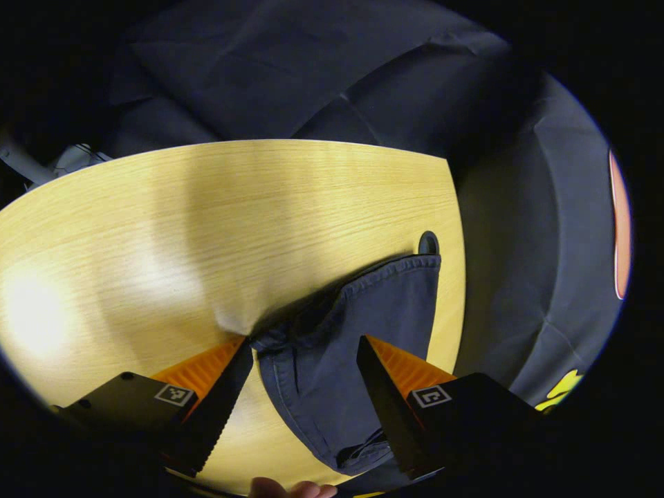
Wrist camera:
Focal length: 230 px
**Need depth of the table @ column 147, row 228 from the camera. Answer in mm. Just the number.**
109

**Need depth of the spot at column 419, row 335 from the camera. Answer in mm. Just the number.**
250

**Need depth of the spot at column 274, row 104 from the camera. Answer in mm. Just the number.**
412

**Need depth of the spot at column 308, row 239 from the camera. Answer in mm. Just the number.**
178

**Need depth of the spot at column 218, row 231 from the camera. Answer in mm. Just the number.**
138

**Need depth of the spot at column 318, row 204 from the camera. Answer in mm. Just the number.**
184

